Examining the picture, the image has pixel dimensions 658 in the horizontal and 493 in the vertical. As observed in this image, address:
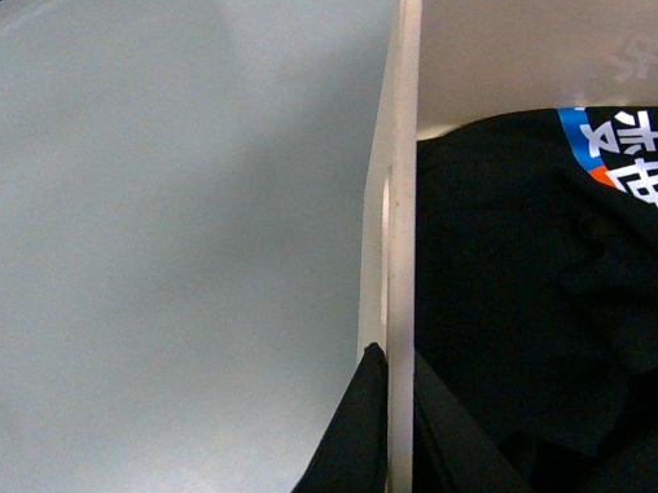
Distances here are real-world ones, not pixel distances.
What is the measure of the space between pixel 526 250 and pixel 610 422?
0.309ft

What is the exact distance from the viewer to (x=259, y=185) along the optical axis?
332 millimetres

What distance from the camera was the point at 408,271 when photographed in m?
0.08

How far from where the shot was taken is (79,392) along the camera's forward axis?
31.2cm

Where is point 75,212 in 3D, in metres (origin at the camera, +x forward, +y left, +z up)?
(0.330, 0.161, 0.021)

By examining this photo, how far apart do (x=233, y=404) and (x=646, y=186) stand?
274mm

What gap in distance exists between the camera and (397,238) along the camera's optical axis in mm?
78

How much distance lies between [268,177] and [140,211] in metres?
0.08

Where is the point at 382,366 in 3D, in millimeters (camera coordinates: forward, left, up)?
(87, -9, -20)

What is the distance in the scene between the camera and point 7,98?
0.34 meters

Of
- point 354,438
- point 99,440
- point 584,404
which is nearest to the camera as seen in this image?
point 354,438

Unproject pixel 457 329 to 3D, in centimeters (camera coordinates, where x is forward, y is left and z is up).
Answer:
(25.9, -6.5, -4.2)

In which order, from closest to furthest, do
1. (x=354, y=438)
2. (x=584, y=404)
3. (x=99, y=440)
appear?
1. (x=354, y=438)
2. (x=584, y=404)
3. (x=99, y=440)

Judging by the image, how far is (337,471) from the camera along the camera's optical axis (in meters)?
0.07

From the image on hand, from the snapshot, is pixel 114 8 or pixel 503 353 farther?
pixel 114 8

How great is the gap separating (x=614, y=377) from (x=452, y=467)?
242mm

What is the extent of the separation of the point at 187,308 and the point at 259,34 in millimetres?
187

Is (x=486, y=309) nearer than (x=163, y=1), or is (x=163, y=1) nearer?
(x=486, y=309)

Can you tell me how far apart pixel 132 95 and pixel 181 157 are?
0.05 meters

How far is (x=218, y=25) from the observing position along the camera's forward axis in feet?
1.15

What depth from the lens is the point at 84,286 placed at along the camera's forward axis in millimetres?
323

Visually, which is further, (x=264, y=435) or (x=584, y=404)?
(x=264, y=435)

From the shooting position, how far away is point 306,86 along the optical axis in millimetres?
342
